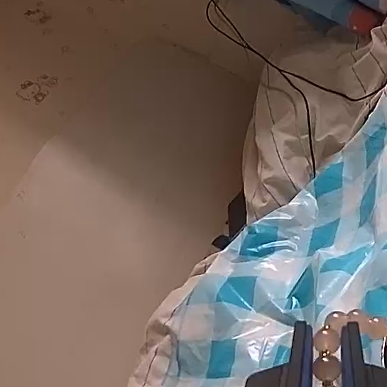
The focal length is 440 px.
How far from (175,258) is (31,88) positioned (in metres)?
0.670

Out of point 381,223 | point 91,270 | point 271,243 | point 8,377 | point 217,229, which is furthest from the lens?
point 217,229

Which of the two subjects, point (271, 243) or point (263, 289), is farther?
point (271, 243)

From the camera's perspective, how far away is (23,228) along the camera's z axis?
3.227ft

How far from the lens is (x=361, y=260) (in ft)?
1.462

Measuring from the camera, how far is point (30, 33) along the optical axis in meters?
1.330

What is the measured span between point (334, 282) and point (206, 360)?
9.54 inches

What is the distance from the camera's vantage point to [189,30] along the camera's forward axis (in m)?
1.307

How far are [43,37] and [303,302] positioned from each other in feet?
3.986

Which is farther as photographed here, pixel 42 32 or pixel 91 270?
pixel 42 32

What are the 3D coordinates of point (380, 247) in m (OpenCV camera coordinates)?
(0.191, 0.055, 0.419)

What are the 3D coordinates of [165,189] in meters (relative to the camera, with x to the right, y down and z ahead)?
(-0.072, -0.011, 1.094)

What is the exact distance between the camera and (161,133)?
1187 millimetres

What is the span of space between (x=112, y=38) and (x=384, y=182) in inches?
44.24

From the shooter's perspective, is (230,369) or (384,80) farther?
(384,80)

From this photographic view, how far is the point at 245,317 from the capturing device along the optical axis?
57.7cm

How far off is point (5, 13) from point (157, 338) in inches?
50.13

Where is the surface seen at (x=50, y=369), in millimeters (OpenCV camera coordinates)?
(-319, 344, 828)

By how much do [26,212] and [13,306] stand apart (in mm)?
229

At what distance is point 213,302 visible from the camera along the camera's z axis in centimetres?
62.1

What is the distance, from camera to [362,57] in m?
0.759

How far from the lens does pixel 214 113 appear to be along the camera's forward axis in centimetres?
125.0

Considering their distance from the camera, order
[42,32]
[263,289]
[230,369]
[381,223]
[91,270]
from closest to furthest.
[381,223]
[230,369]
[263,289]
[91,270]
[42,32]
